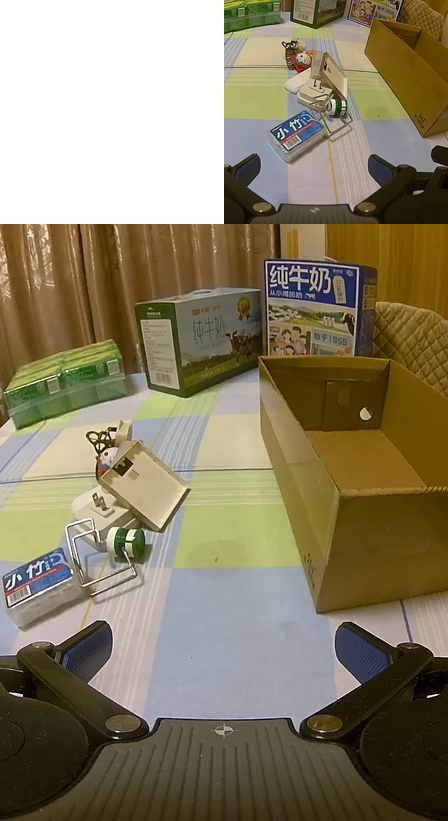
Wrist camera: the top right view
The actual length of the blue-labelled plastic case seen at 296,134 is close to 8 cm.
